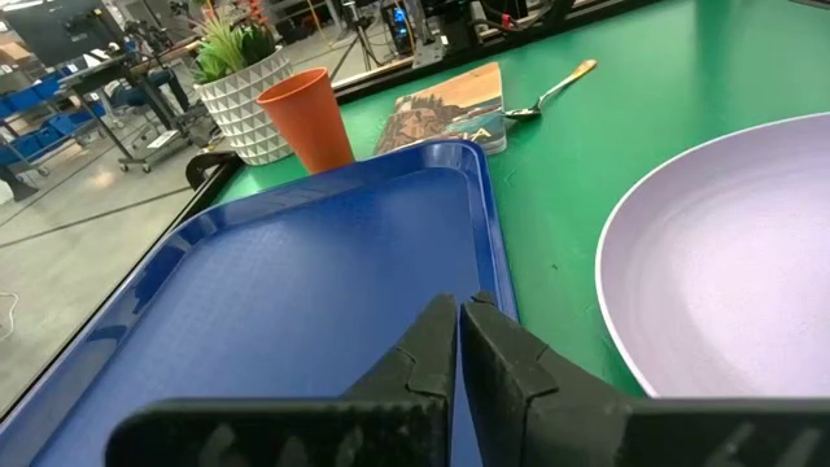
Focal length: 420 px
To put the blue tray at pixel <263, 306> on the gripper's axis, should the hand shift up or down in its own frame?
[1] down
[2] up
1
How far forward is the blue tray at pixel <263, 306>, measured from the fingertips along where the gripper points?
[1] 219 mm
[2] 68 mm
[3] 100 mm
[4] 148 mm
1
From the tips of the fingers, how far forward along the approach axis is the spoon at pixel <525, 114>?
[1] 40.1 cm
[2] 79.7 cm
1
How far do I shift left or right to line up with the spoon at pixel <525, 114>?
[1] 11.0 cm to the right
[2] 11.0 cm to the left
1
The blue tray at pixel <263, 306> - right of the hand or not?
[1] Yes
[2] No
2
